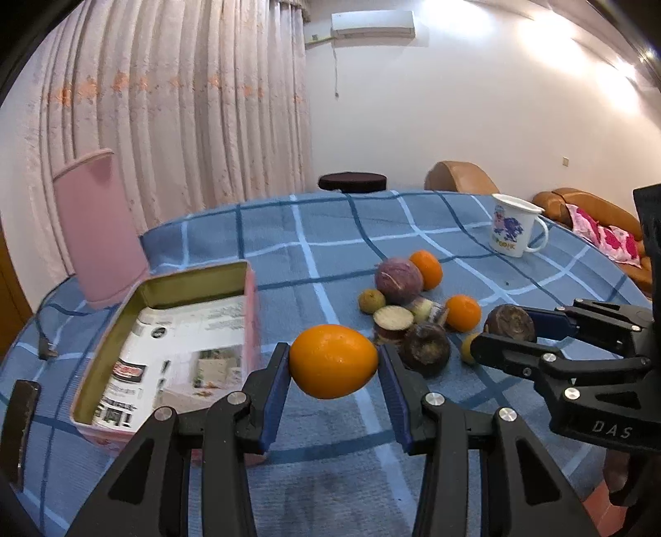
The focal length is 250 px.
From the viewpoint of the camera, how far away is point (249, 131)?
1.444m

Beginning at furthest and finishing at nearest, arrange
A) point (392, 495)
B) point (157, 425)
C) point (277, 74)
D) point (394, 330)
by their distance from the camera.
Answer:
point (277, 74), point (394, 330), point (392, 495), point (157, 425)

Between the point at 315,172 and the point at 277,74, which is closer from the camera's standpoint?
the point at 277,74

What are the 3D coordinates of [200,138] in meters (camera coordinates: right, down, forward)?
(-0.722, -0.799, 1.083)

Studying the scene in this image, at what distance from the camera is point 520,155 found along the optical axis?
1.860 meters

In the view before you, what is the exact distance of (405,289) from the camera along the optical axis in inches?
9.50

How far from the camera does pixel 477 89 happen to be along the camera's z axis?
164.6 cm

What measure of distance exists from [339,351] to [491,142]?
2834mm

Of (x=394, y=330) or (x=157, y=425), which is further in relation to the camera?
(x=394, y=330)

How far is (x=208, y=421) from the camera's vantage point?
0.063 m

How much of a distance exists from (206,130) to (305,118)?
4.495ft

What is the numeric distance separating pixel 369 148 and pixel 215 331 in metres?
2.564

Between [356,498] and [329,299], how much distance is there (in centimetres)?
20.4

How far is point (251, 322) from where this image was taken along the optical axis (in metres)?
0.193

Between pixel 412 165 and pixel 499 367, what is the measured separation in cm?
262.2

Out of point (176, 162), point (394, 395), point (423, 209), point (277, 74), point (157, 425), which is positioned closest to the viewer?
point (157, 425)

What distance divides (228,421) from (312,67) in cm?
291.3

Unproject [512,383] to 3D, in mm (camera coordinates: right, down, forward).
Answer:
(153, 84, 165)

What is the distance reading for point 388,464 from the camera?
126 mm

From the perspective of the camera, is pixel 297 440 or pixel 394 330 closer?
pixel 297 440

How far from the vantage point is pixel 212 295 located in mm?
276

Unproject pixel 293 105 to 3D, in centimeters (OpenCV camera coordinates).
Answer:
(-36.2, -162.4, 186.7)

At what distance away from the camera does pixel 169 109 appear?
798 mm
